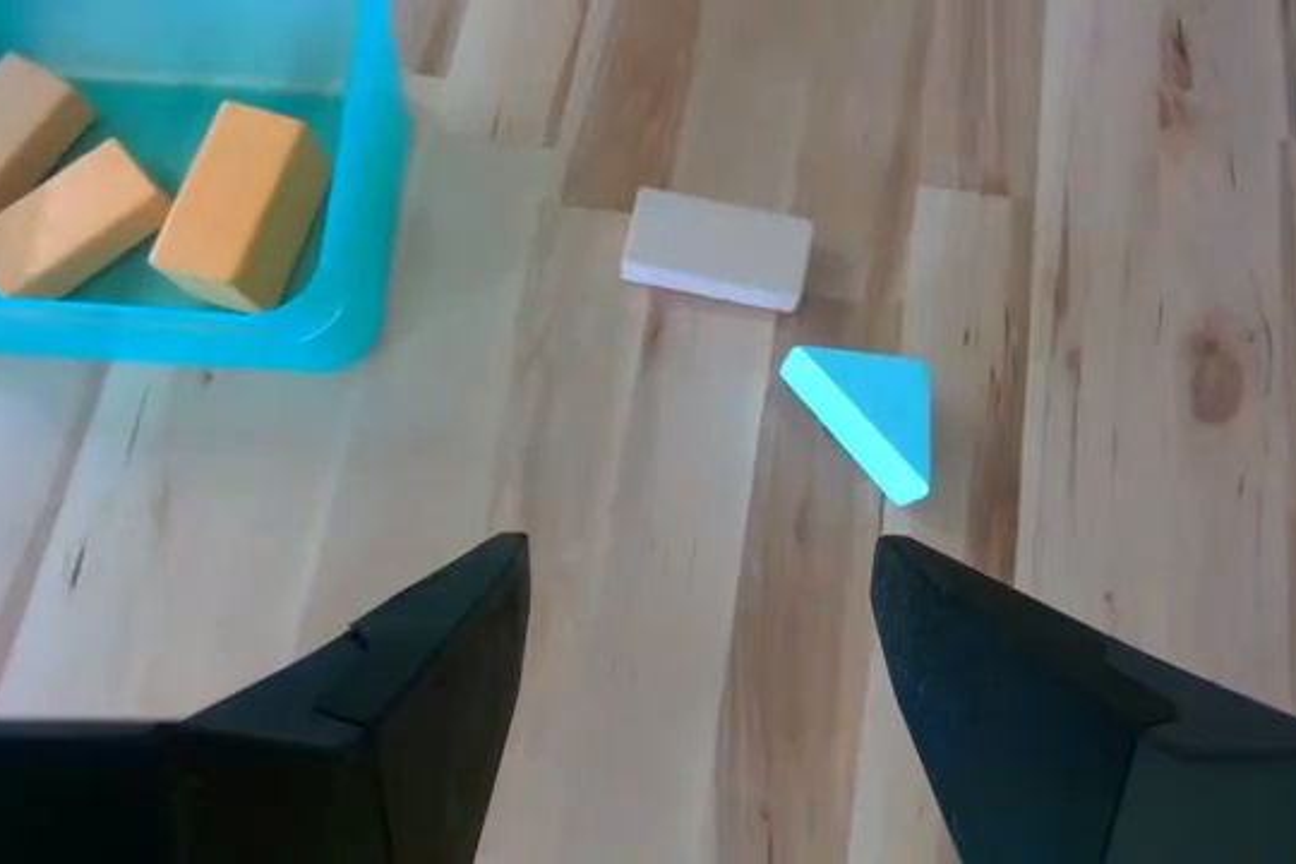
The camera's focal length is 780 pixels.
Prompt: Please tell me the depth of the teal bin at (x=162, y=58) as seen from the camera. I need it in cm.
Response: 28.1 centimeters

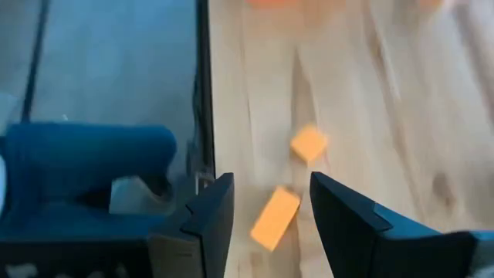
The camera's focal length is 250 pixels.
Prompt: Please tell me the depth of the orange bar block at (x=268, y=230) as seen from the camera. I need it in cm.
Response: 26.2 centimeters

